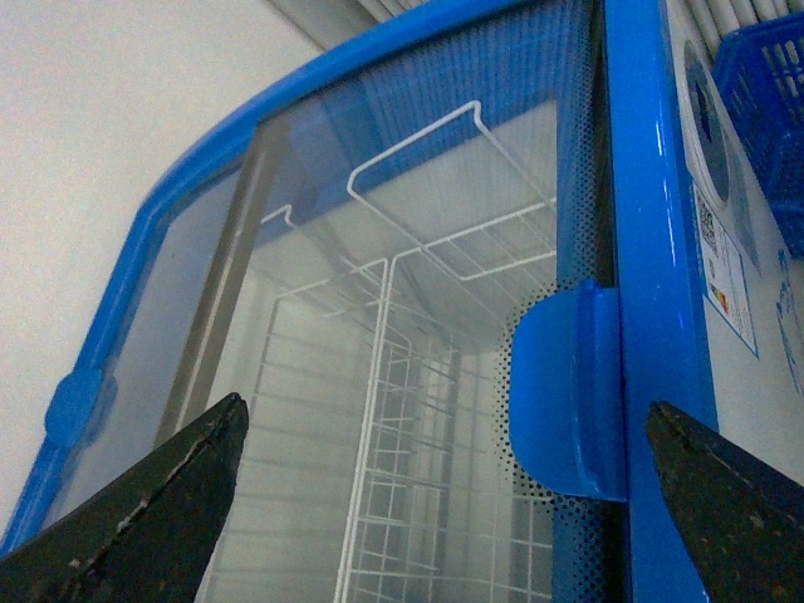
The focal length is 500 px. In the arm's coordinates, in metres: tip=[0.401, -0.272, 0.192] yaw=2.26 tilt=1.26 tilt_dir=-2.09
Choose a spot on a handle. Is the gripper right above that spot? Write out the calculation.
Handle: at (565, 391)
Spot straight below the gripper: (642, 490)
Gap right in the image ~ -0.014 m
Gap up in the image ~ 0.033 m
Image right, in the arm's axes = (cos(yaw), sin(yaw)) = (cos(2.26), sin(2.26)) = (-0.636, 0.772)
Image up, in the arm's axes = (-sin(yaw), cos(yaw)) = (-0.772, -0.636)
Move = gap right * image right + gap up * image up = -0.014 * (-0.636, 0.772) + 0.033 * (-0.772, -0.636) = (-0.017, -0.032) m
Target = tip + move = (0.401, -0.272) + (-0.017, -0.032) = (0.384, -0.304) m
Length of the move = sqrt((-0.017)**2 + (-0.032)**2) = 0.036 m
Lined up (within 0.02 m)? 0.036 >= 0.02, so no
